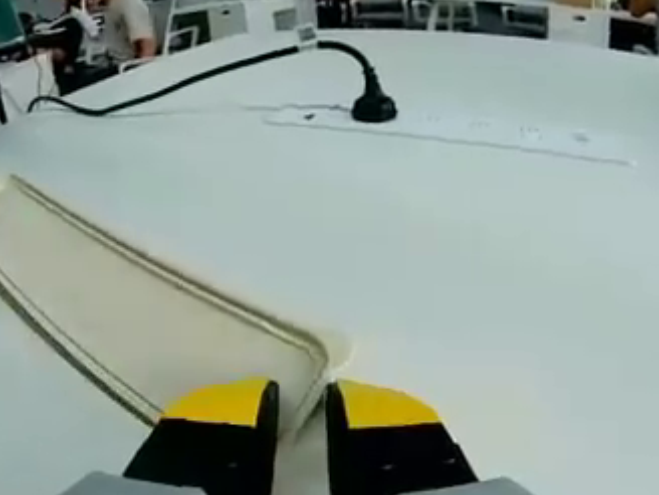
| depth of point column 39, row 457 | 4.1 inches |
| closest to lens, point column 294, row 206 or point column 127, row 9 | point column 294, row 206 |
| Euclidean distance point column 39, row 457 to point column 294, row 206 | 6.8 inches |
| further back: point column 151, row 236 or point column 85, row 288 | point column 151, row 236 |
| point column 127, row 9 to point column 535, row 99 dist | 85.1 inches |
